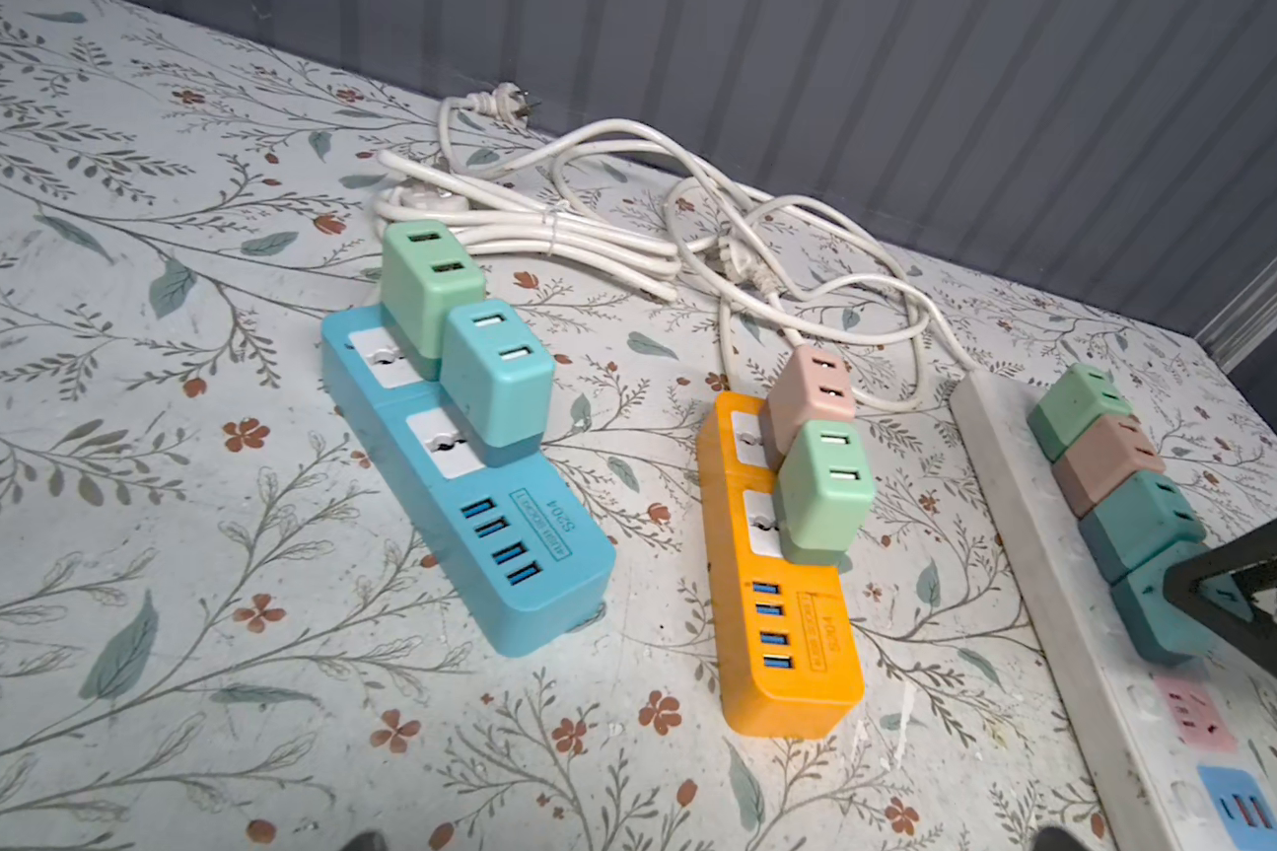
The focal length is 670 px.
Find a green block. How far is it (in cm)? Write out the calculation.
Position in the image: (427, 277)
Opposite edges: (393, 320), (454, 235)
Size in the image = √((454 − 393)² + (320 − 235)²) = 105 px
True size ≈ 4.0 cm
Distance = focal length × true size ÷ size in the image = 670 × 4.0 ÷ 105 = 25.5 cm
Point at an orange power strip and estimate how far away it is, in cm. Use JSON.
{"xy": [782, 622], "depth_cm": 26.8}
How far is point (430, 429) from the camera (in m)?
0.264
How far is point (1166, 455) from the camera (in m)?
0.545
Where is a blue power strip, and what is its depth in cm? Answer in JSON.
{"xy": [526, 556], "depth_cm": 24.5}
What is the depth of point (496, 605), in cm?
23.5
